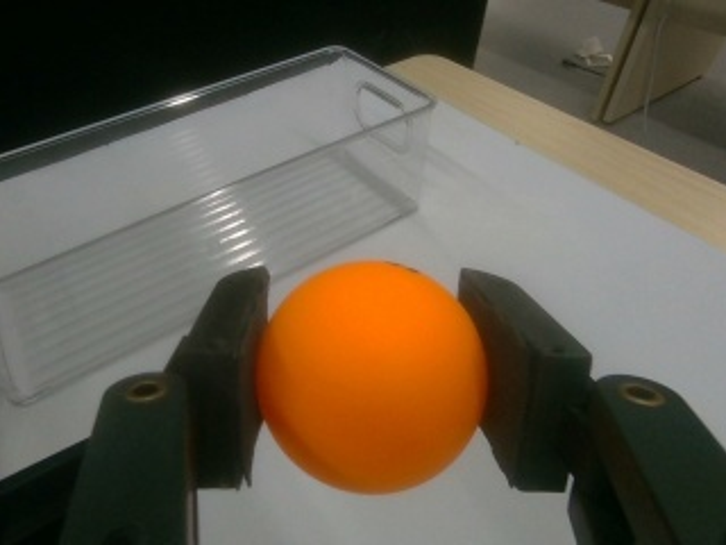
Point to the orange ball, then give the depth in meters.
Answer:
(370, 375), 0.064 meters

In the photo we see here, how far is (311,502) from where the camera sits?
197 mm

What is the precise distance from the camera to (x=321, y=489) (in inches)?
7.92

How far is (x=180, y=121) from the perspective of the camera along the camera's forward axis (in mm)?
282

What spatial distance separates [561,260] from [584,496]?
0.809 ft

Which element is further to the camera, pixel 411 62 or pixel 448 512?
pixel 411 62

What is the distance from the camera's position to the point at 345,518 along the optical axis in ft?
0.637

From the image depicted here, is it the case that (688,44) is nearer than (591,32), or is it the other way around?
(688,44)

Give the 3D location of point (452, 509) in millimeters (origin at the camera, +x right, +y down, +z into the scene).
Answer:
(35, 94, 199)

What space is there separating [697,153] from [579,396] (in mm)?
1856

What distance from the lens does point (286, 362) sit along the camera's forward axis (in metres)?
0.067

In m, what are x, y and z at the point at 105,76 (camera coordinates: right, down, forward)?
(-0.520, -0.397, 0.947)

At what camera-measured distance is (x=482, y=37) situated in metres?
2.245

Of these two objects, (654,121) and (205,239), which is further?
(654,121)

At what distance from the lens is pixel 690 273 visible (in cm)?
29.3

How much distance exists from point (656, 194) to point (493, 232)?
151 millimetres

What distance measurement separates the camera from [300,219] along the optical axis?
26.8 centimetres

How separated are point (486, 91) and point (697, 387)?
327 millimetres
